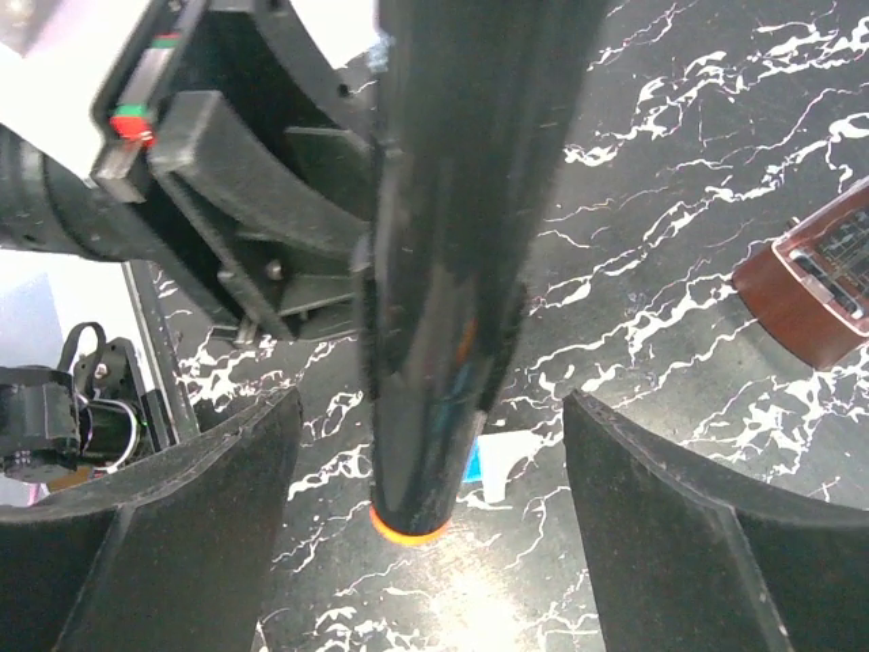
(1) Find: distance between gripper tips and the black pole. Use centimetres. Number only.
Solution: 9.0
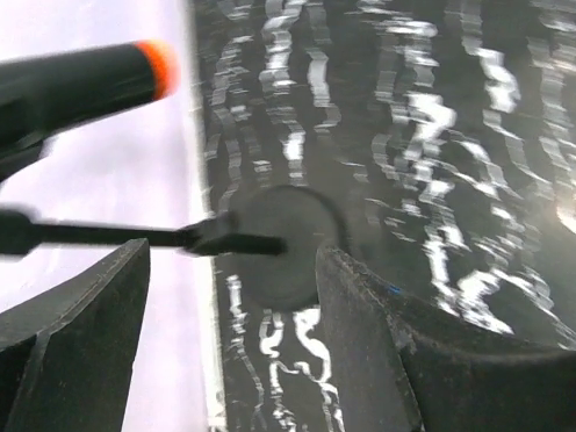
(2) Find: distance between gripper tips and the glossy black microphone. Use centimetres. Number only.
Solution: 10.4
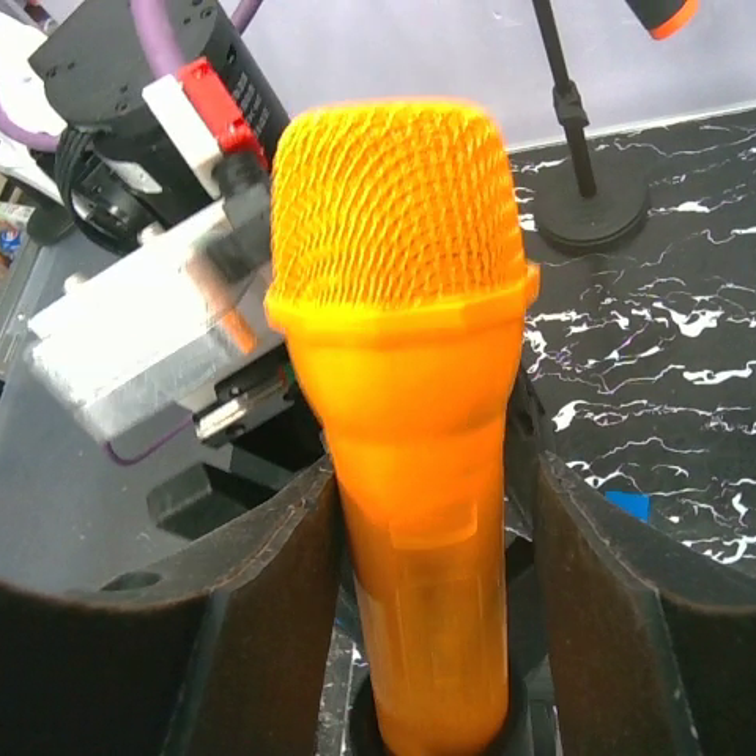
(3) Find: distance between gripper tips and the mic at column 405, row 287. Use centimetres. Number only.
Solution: 6.3
